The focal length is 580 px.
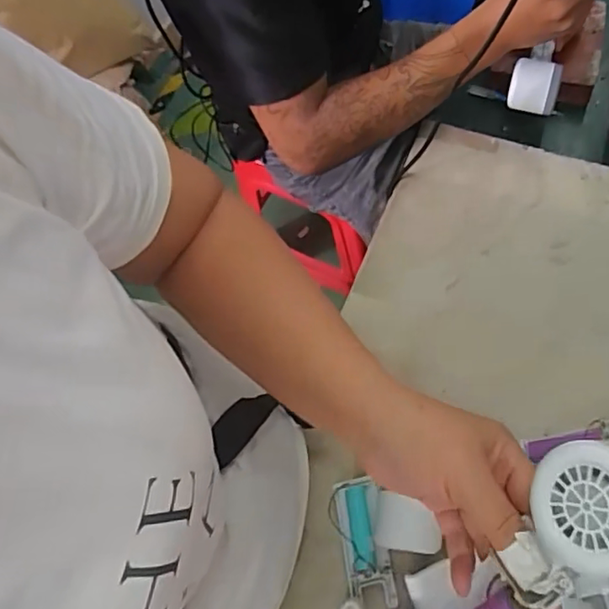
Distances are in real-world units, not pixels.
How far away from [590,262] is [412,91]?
0.27 meters

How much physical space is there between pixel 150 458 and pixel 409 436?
12.8 centimetres

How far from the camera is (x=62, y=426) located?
21.8 cm

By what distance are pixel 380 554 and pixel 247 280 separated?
30.5cm

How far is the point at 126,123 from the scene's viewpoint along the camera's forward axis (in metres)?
0.30

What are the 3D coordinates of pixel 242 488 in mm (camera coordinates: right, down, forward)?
(-36, 118, 409)

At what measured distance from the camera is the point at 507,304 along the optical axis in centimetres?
58.9

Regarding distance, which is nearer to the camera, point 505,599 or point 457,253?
point 505,599

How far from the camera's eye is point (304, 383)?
1.065ft

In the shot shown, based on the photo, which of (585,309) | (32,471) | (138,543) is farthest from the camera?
(585,309)

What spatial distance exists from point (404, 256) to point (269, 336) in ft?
1.08

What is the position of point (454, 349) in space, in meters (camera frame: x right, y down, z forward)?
(0.160, 0.045, 0.593)

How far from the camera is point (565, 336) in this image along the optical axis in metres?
0.57

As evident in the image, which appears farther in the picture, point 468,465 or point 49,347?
point 468,465

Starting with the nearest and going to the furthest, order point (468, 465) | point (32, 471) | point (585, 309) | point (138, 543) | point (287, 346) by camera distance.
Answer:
1. point (32, 471)
2. point (138, 543)
3. point (468, 465)
4. point (287, 346)
5. point (585, 309)

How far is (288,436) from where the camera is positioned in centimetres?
51.1

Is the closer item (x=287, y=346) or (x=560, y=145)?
(x=287, y=346)

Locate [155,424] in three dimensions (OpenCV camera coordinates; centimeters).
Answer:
(-5.7, 4.6, 25.1)

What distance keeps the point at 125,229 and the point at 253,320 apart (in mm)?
87

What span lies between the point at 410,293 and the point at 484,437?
12.59 inches

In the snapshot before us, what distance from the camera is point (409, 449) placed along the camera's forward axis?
299mm

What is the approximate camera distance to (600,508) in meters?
0.26

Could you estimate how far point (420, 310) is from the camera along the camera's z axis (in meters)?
0.61
